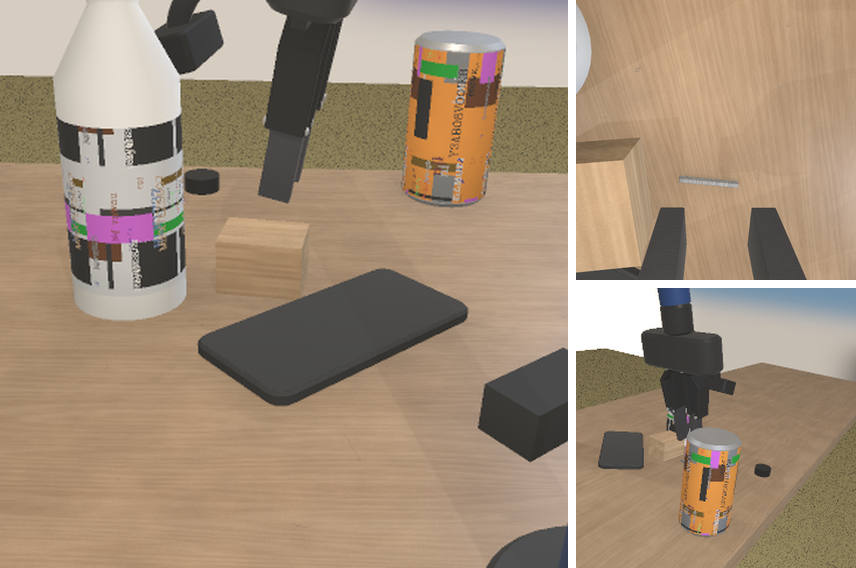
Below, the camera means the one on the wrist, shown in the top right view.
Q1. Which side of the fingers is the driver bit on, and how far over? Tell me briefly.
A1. Close to 0.003 meters left.

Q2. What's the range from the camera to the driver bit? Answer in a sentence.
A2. That's 0.127 meters.

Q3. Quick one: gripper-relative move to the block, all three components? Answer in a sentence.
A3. Head 0.051 meters left, 0.004 meters up and 0.007 meters forward.

